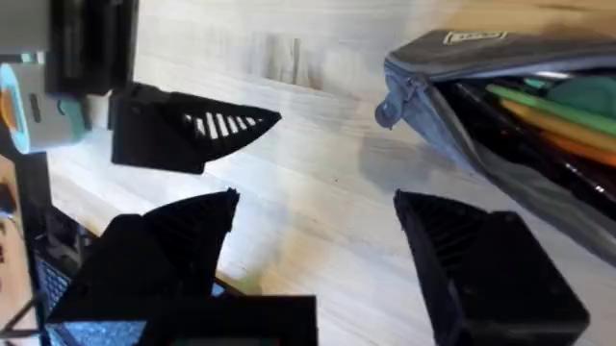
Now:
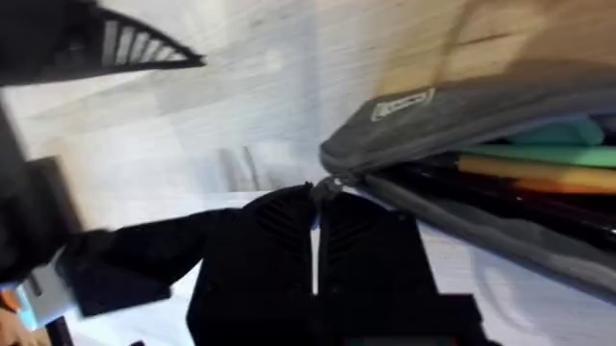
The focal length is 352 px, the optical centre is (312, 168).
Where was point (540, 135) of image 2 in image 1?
[575, 101]
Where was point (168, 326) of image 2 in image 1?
[162, 185]
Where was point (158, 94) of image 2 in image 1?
out of view
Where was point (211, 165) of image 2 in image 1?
[256, 47]
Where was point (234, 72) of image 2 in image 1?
out of view
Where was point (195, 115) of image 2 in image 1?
out of view
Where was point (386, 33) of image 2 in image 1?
out of view
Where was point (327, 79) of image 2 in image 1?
out of view
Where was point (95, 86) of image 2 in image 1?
out of view
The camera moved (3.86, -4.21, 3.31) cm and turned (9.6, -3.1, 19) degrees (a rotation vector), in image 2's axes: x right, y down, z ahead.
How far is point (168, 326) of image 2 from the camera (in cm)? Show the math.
In image 1: (162, 185)
Lens distortion: small
Corrected for the turn = (162, 185) rotated by (-9.6, 3.1, -19) degrees = (203, 289)
Disparity in y = 289 − 326 = -37 px
Pixels from centre = 289 − 168 = 121 px
Depth = (focal length × move down − pixels from centre × move ahead) ÷ disparity = (352 × (-4.21) − 121 × 3.31) ÷ (-37) = (-1481.92 − 400.51) ÷ (-37) = -1882.43 ÷ (-37) = 50.9 cm
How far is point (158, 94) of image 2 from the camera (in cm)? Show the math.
In image 1: out of view, so can't triangulate
Depth ≈ 39.3 cm
